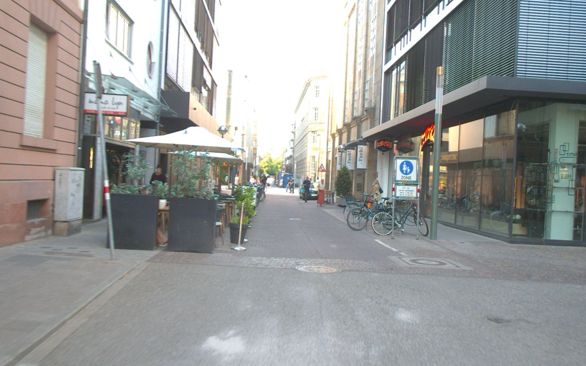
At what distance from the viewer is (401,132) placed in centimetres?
2514

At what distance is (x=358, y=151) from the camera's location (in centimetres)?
3313

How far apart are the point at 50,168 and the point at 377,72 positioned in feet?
83.3

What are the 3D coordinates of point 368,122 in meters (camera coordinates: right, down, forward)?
(4.89, -3.77, 33.46)

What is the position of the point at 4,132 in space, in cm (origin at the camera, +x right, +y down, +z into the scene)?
(-491, -82, 879)

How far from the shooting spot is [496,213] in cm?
1665

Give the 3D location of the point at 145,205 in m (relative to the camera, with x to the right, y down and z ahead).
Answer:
(-2.80, 0.40, 9.79)

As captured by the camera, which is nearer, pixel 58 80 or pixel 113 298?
pixel 113 298

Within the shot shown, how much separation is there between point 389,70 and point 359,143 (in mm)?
6220

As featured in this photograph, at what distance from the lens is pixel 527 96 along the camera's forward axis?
1382 centimetres

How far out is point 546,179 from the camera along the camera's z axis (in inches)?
601

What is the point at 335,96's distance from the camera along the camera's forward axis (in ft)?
187

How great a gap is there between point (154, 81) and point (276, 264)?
12958 millimetres

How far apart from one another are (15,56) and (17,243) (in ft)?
10.5

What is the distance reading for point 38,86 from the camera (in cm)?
1055

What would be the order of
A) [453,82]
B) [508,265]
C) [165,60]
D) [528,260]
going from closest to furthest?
[508,265], [528,260], [453,82], [165,60]

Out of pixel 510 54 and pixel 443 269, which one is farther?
pixel 510 54

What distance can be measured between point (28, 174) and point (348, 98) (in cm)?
3773

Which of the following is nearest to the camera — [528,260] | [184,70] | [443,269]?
[443,269]

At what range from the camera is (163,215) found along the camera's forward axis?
37.6ft

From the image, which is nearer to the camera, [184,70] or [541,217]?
[541,217]

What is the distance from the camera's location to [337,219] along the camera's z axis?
22226 millimetres

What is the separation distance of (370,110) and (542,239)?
783 inches
